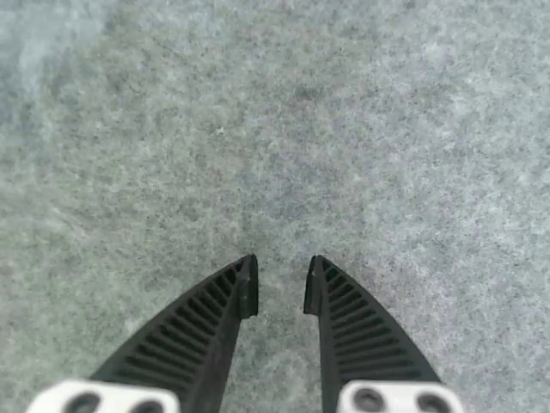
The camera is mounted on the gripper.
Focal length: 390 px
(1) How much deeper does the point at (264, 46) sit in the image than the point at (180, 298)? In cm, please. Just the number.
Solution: 3.9
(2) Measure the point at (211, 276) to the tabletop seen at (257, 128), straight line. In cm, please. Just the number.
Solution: 5.6
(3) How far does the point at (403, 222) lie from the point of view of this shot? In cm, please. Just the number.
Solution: 14.6
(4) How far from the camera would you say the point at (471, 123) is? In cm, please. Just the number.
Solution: 15.3
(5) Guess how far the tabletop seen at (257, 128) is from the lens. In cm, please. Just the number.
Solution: 13.9
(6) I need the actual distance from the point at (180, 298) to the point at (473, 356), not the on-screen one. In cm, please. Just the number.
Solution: 11.1
